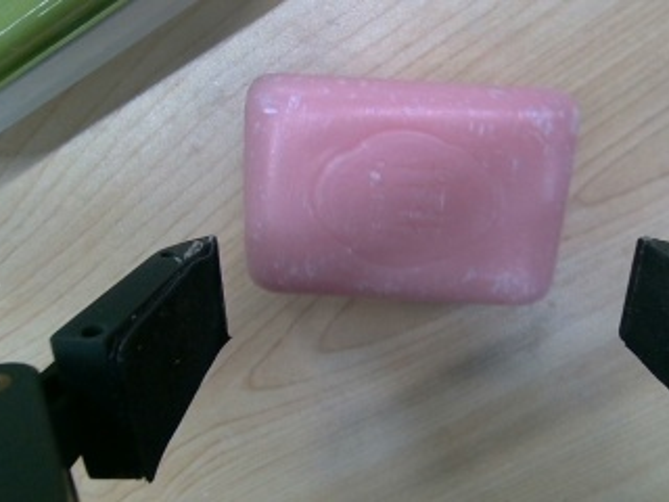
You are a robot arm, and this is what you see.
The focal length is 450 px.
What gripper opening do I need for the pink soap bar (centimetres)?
5.0
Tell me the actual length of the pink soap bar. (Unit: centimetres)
7.4
